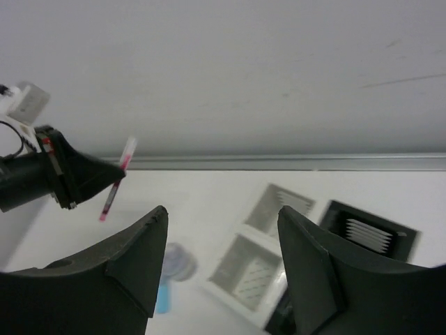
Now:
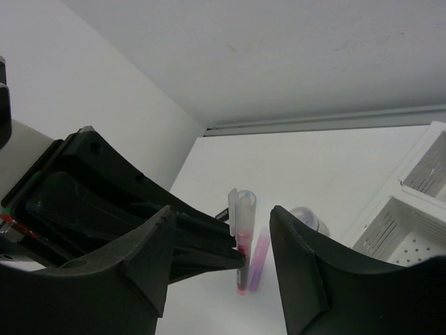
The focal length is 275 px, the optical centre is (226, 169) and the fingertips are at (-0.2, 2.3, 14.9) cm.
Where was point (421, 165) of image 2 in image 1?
[257, 209]
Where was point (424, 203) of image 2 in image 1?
[260, 238]
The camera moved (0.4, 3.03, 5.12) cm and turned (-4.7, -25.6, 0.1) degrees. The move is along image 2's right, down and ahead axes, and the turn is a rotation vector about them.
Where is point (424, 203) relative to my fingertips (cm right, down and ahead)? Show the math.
In image 1: (260, 238)
Lens distortion: small, but the shift is too small to rely on once the turn is undone
Depth ≈ 27.1 cm
Right of the camera ≈ 19.8 cm
Down from the camera ≈ 3.4 cm
From the fingertips = (right, down, depth) - fingertips = (19.8, 3.4, 27.1) - (-0.2, 2.3, 14.9) = (20.0, 1.1, 12.2) cm
If I closed now, would that point be between the fingertips? no
